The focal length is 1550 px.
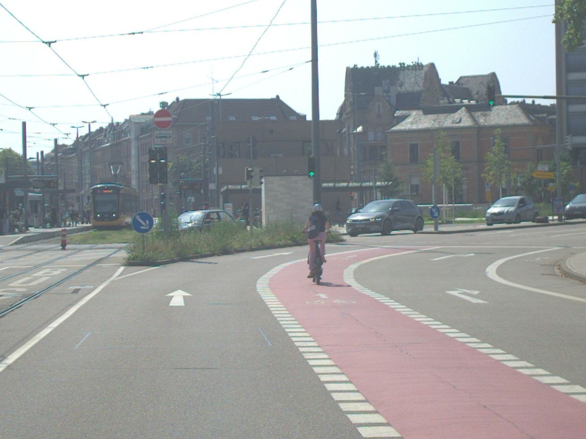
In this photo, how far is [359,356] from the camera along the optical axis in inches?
633

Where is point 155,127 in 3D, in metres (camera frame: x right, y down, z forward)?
(-4.08, -2.70, 45.72)

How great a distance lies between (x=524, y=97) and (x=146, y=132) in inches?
718

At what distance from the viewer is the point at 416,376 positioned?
46.2ft

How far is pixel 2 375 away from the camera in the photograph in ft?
47.0

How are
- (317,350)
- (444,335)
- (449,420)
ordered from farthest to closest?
1. (444,335)
2. (317,350)
3. (449,420)

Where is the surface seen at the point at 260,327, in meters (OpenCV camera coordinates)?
(-0.43, 1.41, 20.19)

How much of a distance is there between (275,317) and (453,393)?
30.5ft

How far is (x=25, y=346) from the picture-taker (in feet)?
57.1

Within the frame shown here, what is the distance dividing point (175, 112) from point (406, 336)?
2793 cm

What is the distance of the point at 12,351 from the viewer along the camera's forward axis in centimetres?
1668

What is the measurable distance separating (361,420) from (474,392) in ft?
6.71

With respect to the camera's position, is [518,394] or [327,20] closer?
[518,394]

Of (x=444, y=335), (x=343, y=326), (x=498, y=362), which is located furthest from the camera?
(x=343, y=326)

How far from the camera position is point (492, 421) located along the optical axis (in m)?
11.1

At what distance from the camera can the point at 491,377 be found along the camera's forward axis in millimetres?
14037

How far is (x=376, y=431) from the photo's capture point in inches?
412

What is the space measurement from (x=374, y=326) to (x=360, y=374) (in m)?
6.27

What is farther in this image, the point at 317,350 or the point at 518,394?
the point at 317,350

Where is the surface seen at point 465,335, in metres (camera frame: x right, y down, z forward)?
(2.07, 1.38, 18.60)

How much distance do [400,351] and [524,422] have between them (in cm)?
568

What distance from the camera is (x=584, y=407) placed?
464 inches

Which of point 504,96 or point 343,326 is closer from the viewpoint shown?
point 343,326
